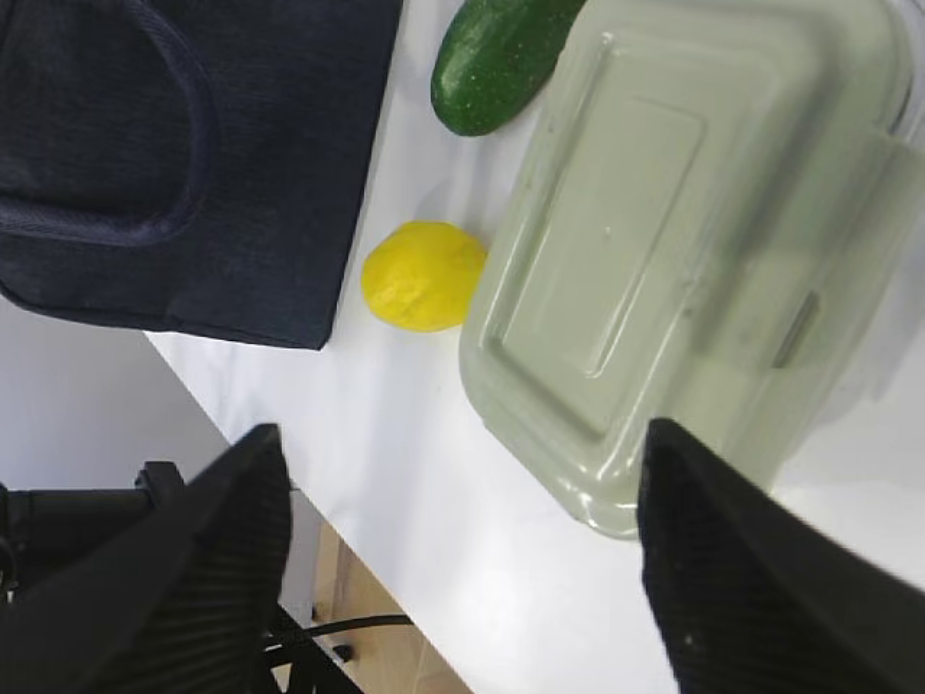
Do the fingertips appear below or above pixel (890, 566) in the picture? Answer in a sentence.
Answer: In the picture, the fingertips are above pixel (890, 566).
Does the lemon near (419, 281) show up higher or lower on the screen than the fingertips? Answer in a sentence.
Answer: In the 2D image, the lemon near (419, 281) appears higher than the fingertips.
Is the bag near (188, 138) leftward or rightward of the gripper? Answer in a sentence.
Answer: Relative to the gripper, the bag near (188, 138) is on the left.
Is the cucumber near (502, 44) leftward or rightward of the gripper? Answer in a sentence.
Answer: Relative to the gripper, the cucumber near (502, 44) is on the right.
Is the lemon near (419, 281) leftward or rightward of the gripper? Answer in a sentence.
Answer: Relative to the gripper, the lemon near (419, 281) is on the left.
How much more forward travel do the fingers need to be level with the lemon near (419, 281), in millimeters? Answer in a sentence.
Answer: To be level with the lemon near (419, 281), the gripper must still advance 175 mm.
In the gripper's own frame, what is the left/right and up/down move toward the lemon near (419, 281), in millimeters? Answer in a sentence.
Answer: In gripper coordinates, pointing the fingers straight at the lemon near (419, 281) calls for a shift of 13 mm to the left and 33 mm down.
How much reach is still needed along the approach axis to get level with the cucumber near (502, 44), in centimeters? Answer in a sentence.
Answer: The remaining forward travel before the fingers are even with the cucumber near (502, 44) is 19.0 cm.
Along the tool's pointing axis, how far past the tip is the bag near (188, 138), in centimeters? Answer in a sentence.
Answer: Depth-wise, along the approach, the bag near (188, 138) lies in front of the fingers by 25.1 cm.
